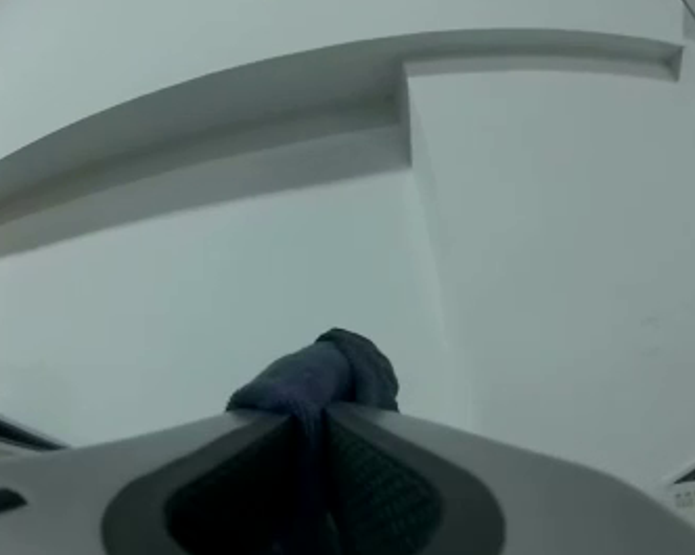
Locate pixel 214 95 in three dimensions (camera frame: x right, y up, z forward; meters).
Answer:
(-0.223, 0.311, 0.457)

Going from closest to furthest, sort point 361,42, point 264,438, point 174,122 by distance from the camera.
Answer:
point 264,438 → point 361,42 → point 174,122

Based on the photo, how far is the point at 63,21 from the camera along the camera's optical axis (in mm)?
432

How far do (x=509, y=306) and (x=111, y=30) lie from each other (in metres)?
0.88

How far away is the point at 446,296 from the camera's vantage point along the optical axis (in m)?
0.49

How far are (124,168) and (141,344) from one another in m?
0.38

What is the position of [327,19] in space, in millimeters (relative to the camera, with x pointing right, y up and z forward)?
(-22, 409, 411)

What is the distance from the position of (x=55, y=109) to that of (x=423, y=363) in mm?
839

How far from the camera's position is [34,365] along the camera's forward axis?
1.736 ft

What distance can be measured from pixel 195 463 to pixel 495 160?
20.07 inches

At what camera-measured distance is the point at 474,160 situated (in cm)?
44.5

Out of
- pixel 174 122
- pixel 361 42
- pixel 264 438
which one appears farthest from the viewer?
pixel 174 122

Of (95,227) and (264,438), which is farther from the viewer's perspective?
(95,227)

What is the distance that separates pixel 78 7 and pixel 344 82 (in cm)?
70.2

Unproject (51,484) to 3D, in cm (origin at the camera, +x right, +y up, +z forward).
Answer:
(-5.6, -4.3, 4.1)

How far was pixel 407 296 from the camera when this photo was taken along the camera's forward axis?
0.54 metres

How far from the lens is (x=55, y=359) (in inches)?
20.90

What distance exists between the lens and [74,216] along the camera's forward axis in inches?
21.88

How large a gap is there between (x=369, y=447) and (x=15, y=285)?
0.94m

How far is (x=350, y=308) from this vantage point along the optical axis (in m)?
0.54

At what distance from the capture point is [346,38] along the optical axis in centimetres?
40.7

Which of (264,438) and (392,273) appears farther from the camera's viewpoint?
(392,273)

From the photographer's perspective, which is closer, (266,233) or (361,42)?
(361,42)
